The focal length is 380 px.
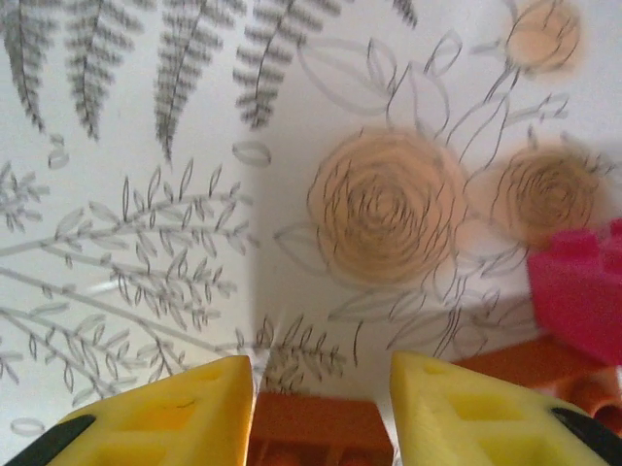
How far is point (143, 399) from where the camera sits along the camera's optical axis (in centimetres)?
7.0

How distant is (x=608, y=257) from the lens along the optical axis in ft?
0.25

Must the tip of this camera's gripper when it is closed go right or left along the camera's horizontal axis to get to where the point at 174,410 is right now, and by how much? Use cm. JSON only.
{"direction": "left", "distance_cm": 2.9}

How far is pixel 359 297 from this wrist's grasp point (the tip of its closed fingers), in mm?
21

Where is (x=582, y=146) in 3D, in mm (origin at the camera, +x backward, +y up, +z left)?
(-96, 22, -69)

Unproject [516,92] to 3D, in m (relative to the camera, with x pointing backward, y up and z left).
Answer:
(-0.094, 0.035, -0.051)

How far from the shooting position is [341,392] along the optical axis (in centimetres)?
9.9

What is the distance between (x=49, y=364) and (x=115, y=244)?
0.04 meters

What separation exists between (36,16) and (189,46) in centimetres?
3.5

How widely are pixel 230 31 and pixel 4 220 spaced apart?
71 millimetres

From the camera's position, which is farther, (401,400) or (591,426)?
(401,400)

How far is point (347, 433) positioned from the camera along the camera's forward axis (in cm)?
8.5

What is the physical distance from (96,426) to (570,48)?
13.1cm

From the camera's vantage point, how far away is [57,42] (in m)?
0.09

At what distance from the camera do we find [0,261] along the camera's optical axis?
0.301ft

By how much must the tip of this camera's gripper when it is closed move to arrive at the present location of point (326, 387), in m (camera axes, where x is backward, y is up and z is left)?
(-0.005, -0.006, -0.001)

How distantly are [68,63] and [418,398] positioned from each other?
106mm

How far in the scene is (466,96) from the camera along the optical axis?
0.09m

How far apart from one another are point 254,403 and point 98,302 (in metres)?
0.05

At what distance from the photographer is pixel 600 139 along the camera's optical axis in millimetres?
96

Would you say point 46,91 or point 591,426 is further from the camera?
point 46,91

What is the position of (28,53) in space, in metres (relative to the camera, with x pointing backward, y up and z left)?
(-0.088, 0.042, 0.067)

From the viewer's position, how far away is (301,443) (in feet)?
0.27
